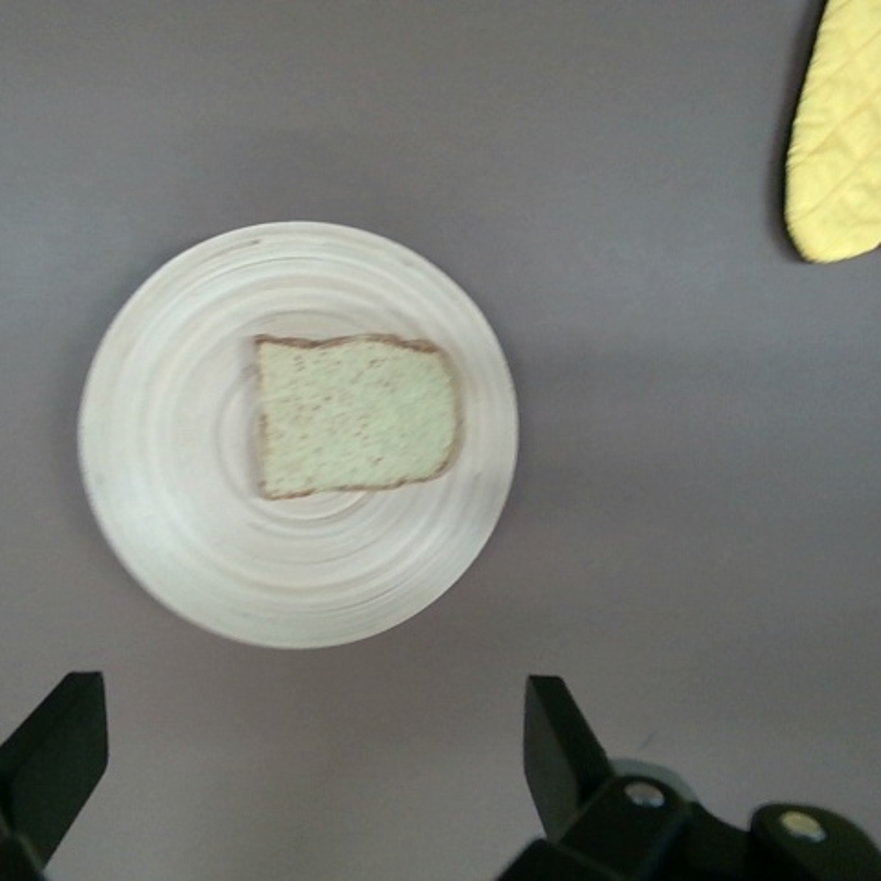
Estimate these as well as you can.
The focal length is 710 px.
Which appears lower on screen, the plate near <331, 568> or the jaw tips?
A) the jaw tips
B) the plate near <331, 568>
A
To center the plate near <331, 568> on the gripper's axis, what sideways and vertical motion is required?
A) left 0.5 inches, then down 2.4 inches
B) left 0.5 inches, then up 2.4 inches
A
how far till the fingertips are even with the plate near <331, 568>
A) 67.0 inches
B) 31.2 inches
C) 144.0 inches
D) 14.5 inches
D
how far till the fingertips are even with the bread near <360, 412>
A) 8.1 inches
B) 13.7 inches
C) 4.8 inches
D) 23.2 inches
B
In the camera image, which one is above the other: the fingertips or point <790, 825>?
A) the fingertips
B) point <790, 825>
A
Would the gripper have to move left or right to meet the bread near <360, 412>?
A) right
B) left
A
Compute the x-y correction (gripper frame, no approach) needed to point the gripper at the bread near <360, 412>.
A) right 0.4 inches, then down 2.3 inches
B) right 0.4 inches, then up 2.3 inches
B
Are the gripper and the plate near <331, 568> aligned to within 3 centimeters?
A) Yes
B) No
B
